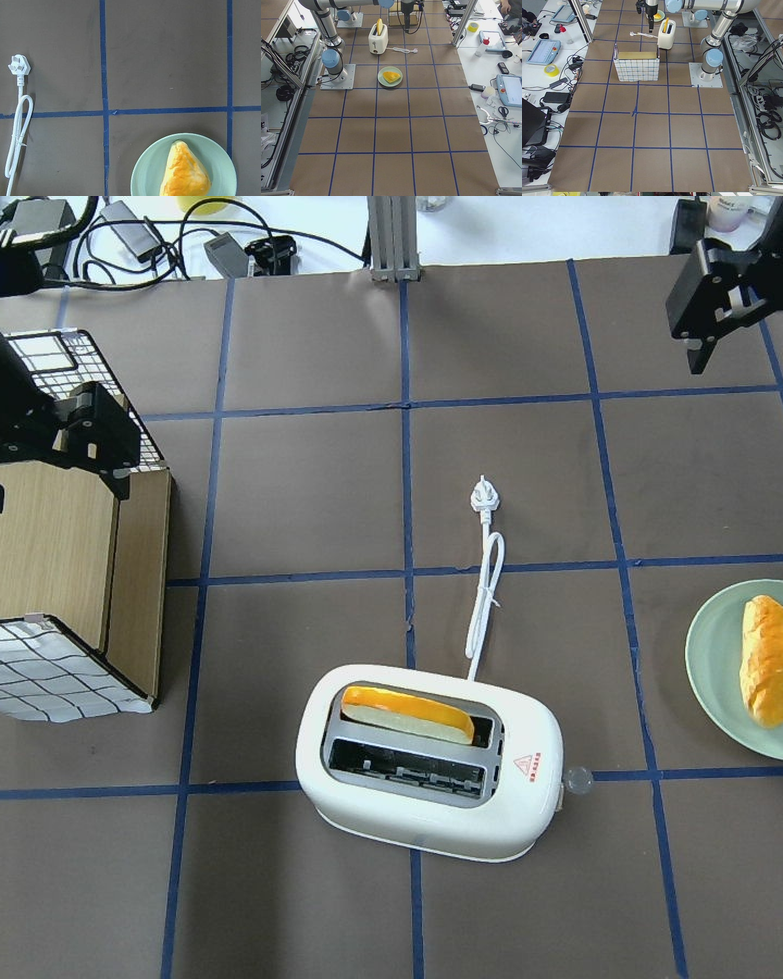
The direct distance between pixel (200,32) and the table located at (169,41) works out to 6 cm.
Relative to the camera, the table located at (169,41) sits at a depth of 51 cm.
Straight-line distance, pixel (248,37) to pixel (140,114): 25 cm.
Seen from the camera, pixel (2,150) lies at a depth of 48 cm.
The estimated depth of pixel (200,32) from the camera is 51 cm.
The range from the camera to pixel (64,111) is 49 cm.
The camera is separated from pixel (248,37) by 52 cm.
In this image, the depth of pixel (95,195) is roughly 50 cm.
